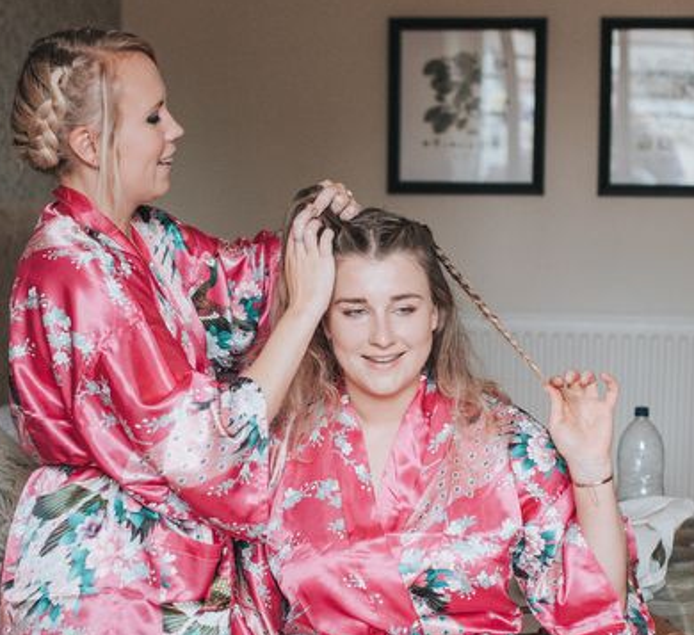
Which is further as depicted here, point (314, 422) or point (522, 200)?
point (522, 200)

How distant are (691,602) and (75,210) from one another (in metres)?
1.42

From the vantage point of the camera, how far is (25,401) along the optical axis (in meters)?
1.68

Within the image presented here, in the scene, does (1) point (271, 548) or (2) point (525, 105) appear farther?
(2) point (525, 105)

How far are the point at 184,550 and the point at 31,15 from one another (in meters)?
2.55

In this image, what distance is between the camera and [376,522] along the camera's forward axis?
1.83 metres

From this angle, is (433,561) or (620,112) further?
(620,112)

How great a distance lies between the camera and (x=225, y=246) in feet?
6.61

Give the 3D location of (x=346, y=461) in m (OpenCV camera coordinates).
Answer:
(0.00, 0.20, 1.88)

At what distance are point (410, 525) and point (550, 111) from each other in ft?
11.0

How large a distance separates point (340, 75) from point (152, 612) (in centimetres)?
359

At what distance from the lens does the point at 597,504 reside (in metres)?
1.79

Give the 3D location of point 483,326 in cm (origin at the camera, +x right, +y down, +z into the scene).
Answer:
(49, 3, 503)

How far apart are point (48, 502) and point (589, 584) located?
700mm

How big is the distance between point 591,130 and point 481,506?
3349mm

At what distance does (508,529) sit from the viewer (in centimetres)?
181

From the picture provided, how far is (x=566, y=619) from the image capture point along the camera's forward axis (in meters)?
1.79

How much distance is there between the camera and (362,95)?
5.01 meters

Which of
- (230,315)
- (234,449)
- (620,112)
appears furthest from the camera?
(620,112)

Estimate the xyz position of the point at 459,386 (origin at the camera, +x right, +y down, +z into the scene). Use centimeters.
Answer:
(16, 10, 193)

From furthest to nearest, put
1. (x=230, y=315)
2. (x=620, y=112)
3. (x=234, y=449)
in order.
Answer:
(x=620, y=112), (x=230, y=315), (x=234, y=449)

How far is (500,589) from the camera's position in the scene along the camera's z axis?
1810 mm

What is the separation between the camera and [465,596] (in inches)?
70.5
